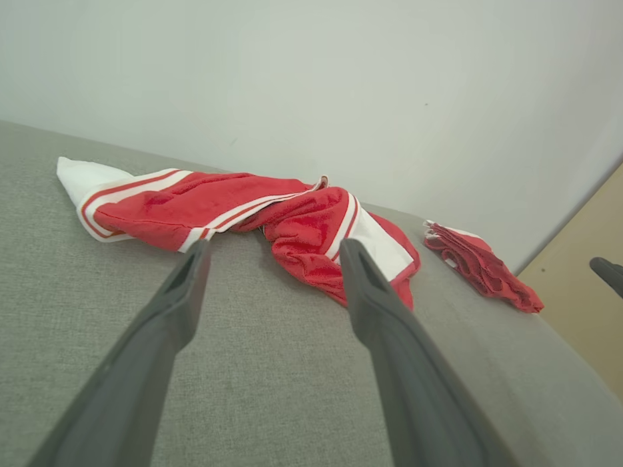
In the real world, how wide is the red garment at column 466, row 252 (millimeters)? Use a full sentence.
Side to side, the width of the red garment at column 466, row 252 is about 50 mm.
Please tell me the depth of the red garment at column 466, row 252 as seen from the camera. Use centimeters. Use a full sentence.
The red garment at column 466, row 252 is at a depth of 46.3 cm.
